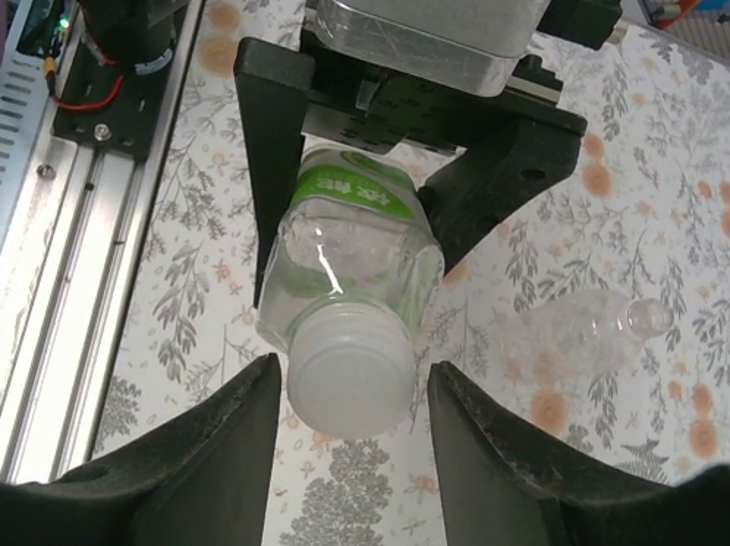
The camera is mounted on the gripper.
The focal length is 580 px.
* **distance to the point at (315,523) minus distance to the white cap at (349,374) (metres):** 0.295
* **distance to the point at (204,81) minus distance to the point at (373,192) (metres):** 0.297
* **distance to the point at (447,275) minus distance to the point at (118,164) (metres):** 0.080
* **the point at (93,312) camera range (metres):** 0.419
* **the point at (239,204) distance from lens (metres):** 0.479
